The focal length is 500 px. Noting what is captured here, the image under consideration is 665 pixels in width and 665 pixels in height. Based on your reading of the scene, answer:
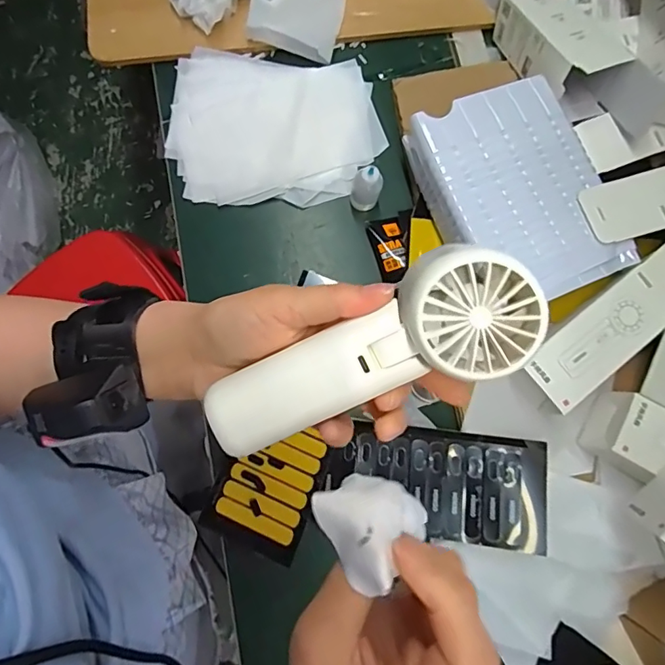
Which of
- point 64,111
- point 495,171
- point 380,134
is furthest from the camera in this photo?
point 64,111

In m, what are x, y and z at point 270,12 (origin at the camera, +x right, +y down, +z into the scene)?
(-0.080, -0.411, 0.588)

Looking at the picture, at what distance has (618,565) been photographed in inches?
21.96

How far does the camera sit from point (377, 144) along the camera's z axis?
621 mm

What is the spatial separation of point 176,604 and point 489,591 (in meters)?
0.323

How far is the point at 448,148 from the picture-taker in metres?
0.521

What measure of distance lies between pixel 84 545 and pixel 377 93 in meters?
0.588

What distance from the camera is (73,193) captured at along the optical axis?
4.222 feet

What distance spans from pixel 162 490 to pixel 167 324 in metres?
0.286

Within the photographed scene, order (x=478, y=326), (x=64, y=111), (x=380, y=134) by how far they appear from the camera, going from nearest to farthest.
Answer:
(x=478, y=326) < (x=380, y=134) < (x=64, y=111)

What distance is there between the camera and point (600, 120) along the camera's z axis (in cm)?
56.1

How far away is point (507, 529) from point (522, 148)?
1.317ft

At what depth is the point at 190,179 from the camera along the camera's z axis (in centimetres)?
61.0

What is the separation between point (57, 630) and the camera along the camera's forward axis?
25.9cm

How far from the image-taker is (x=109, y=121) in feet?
4.293

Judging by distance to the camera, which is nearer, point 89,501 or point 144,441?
point 89,501

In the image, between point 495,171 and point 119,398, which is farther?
point 495,171

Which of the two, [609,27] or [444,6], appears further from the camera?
[444,6]

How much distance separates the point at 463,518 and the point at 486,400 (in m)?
0.128

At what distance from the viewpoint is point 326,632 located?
8.25 inches

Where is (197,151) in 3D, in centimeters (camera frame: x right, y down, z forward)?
(-17.5, -23.6, 61.0)

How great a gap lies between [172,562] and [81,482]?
113 mm

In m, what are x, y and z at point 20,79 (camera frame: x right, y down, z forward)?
(-0.893, -0.724, 1.285)
